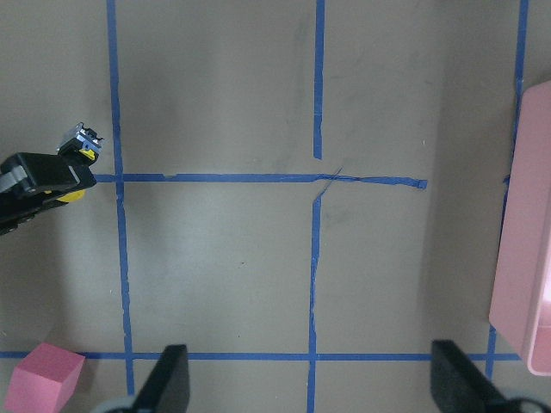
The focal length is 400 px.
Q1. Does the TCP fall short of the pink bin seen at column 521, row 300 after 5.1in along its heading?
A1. yes

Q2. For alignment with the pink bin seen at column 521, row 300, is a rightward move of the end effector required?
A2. yes

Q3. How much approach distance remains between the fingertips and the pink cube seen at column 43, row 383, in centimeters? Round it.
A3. 28

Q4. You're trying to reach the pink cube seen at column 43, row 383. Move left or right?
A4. left

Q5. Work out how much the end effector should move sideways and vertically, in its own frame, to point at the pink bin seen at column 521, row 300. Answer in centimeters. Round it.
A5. right 26 / down 7

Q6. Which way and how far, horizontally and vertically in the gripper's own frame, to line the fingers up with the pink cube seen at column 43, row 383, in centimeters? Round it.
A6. left 29 / down 18

